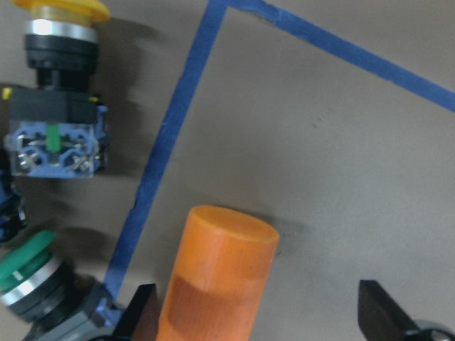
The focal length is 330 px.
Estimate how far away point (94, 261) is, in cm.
18.0
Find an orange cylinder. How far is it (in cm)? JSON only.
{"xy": [216, 274], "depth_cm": 14.7}
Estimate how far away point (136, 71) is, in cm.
17.1
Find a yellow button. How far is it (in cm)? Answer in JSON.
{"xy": [57, 86], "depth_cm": 14.5}
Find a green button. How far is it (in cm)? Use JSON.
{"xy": [29, 274], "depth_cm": 14.6}
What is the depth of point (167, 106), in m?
0.175
